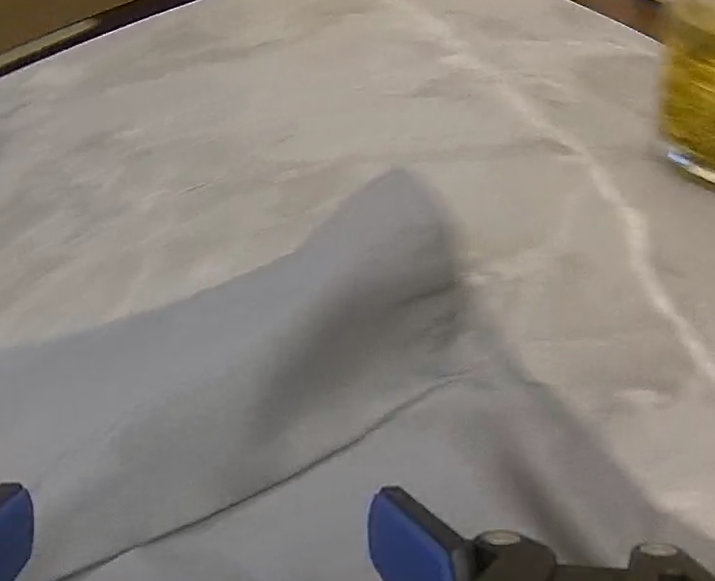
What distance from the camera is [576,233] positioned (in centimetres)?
28.9

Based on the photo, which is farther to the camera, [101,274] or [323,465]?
[101,274]

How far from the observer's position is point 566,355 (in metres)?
0.243

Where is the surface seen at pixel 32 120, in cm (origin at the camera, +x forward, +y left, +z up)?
(43.4, 21.2, 11.7)

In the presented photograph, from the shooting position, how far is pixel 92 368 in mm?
259

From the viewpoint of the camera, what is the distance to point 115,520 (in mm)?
208

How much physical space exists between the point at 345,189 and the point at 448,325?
9.8 cm

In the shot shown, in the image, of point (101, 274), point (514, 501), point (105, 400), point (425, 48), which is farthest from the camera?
point (425, 48)

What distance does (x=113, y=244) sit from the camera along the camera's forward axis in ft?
1.047

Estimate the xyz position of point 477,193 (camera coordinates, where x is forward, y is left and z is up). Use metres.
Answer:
(0.316, -0.054, 0.043)

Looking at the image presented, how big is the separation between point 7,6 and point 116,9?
0.236m

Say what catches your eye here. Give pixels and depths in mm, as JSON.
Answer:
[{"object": "grey marble table", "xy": [630, 278], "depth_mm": 267}, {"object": "grey-blue garment", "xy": [158, 356], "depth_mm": 260}]

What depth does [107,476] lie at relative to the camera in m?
0.221

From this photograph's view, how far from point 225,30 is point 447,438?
0.379 metres

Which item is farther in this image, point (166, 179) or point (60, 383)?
point (166, 179)

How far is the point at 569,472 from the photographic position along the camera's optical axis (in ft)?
0.685

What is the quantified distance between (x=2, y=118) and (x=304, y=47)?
213 millimetres

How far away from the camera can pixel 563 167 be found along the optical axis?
1.065 feet
